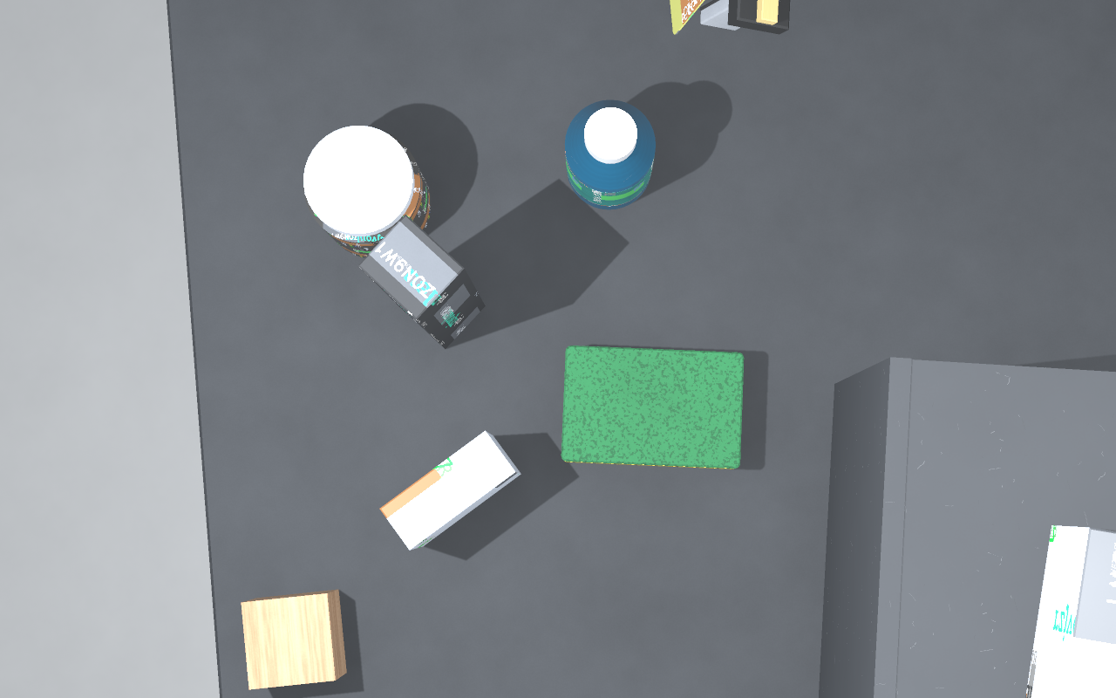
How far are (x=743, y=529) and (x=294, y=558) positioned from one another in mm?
277

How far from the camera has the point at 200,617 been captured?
5.808ft

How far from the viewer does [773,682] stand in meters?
1.16

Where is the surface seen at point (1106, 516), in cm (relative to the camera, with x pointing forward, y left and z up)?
(94.5, -27.3, -8.3)

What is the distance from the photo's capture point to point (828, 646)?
1.12 metres

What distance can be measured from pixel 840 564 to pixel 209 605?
2.766 feet

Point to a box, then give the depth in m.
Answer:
(424, 281), 0.986 m

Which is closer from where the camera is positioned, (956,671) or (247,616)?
(956,671)

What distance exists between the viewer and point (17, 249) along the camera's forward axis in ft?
5.91

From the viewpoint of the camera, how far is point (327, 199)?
1.09m

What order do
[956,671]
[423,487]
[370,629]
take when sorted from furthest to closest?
[370,629]
[423,487]
[956,671]

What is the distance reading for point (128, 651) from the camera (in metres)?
1.77

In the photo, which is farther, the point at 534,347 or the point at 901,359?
the point at 534,347

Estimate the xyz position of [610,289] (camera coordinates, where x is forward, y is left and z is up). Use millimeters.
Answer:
(1180, -33, 37)

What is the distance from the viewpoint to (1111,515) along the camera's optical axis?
3.101 ft

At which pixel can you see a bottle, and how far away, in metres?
(609, 153), 1.075 metres

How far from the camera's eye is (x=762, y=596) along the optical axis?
116.4 cm

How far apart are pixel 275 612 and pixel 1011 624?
0.43 m

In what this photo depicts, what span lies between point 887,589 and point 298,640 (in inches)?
14.30
